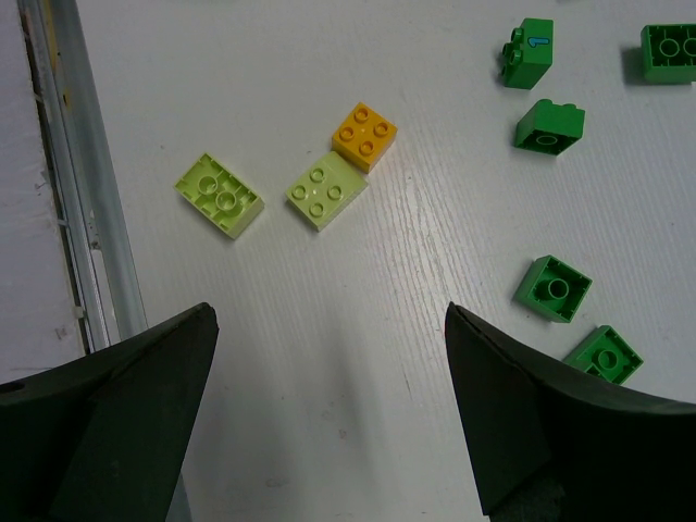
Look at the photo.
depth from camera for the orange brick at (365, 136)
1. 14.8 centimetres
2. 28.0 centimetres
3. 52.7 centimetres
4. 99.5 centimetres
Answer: 2
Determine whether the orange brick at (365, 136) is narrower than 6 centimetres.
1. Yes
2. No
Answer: 1
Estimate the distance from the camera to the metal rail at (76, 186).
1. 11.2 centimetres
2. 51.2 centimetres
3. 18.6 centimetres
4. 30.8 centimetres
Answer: 4
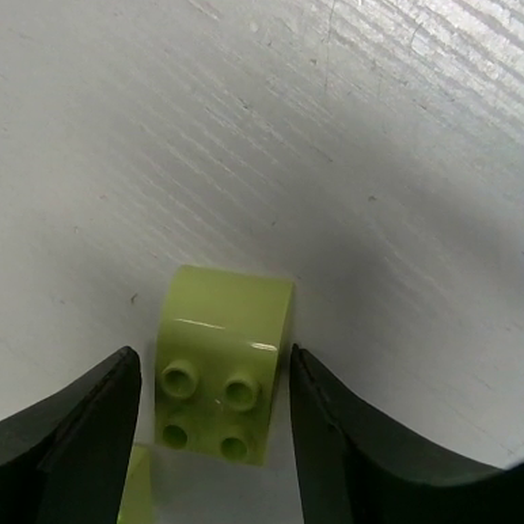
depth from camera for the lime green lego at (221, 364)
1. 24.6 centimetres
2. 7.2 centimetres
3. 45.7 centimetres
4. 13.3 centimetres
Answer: 4
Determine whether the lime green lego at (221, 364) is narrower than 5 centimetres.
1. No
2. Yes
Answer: 2
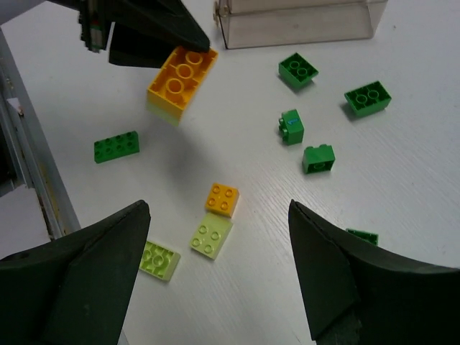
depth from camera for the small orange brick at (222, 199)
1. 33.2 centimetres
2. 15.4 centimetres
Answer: 1
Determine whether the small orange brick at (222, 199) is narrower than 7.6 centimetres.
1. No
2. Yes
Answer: 2
